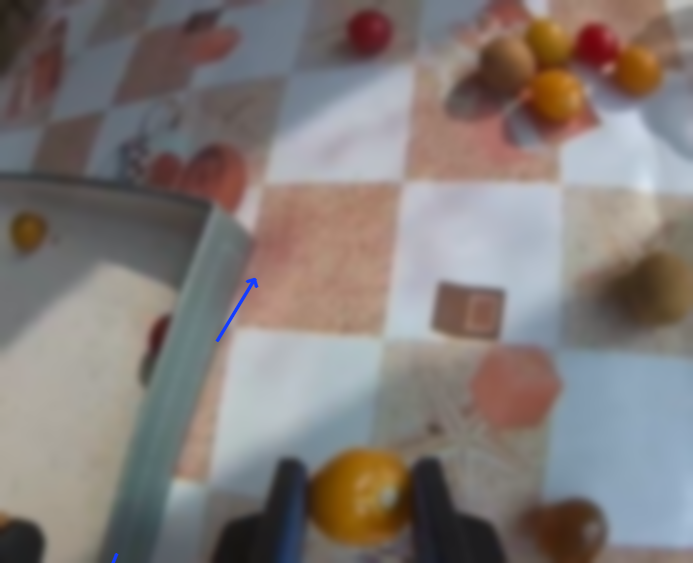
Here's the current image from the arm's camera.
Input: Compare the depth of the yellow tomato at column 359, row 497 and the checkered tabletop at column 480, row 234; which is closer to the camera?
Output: the yellow tomato
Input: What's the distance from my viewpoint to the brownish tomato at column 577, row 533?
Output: 137mm
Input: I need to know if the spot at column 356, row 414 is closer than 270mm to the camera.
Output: yes
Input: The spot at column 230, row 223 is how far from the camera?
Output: 206mm
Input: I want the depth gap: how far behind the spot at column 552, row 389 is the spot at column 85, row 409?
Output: 53mm
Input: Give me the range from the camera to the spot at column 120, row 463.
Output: 211mm
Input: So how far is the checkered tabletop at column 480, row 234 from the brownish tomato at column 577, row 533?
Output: 114mm
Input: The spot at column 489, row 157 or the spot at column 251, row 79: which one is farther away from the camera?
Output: the spot at column 251, row 79
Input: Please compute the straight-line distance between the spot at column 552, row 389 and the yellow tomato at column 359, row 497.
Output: 96mm
